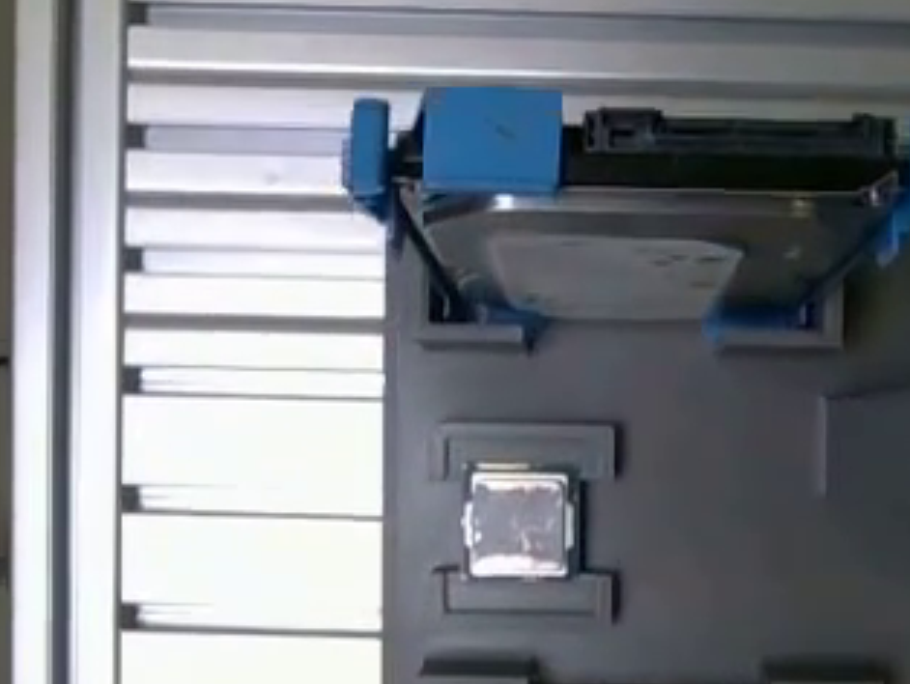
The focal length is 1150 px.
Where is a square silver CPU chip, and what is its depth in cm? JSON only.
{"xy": [517, 511], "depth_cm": 35.8}
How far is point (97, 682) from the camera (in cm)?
37.8
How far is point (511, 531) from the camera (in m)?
0.36
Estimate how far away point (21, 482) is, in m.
0.37
